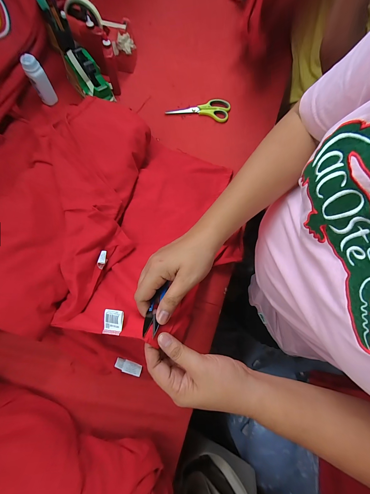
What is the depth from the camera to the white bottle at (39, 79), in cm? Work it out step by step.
Edge pixels: (23, 54), (54, 105)
True size parallel to the image plane ≈ 14.4 cm
Size in the image = √((54 - 23)² + (105 - 54)²) = 60 px
Focal length ≈ 210 px
Depth = focal length × true size / size in the image = 210 × 14.4 / 60 = 50.4 cm
